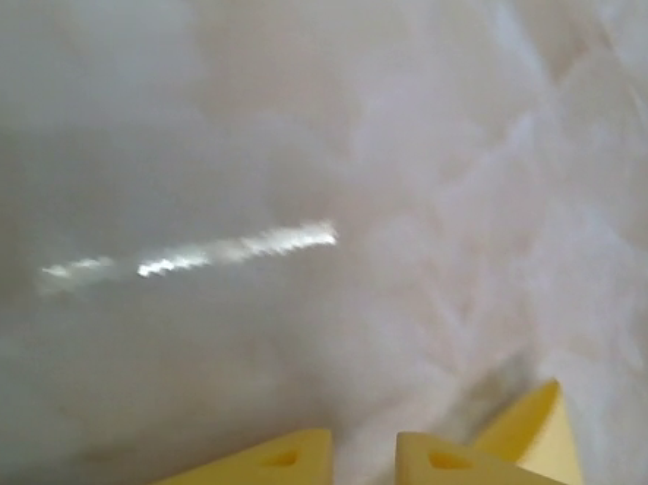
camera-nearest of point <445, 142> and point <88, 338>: point <88, 338>
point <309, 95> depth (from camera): 3.7 inches
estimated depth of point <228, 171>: 3.4 inches
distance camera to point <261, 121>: 3.5 inches
